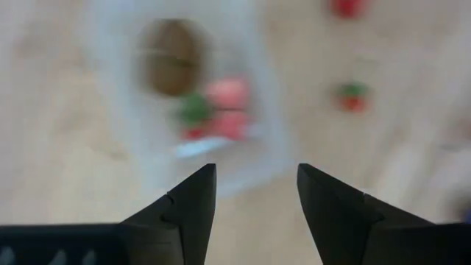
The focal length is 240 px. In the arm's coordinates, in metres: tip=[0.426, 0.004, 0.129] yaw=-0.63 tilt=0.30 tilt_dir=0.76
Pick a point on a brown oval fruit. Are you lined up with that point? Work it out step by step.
Brown oval fruit: pixel (172, 52)
Spot straight below the gripper: (240, 147)
Error right in the image ≈ -0.058 m
Error up in the image ≈ 0.081 m
Image right, in the arm's axes = (cos(yaw), sin(yaw)) = (cos(-0.63), sin(-0.63)) = (0.808, -0.589)
Image up, in the arm's axes = (-sin(yaw), cos(yaw)) = (0.589, 0.808)
Move = error right * image right + error up * image up = -0.058 * (0.808, -0.589) + 0.081 * (0.589, 0.808) = (0.001, 0.100) m
Target = tip + move = (0.426, 0.004) + (0.001, 0.100) = (0.427, 0.104) m
Distance to move = sqrt(0.001^2 + 0.100^2) = 0.100 m
Lined up (within 0.02 m)? 0.100 >= 0.02, so no
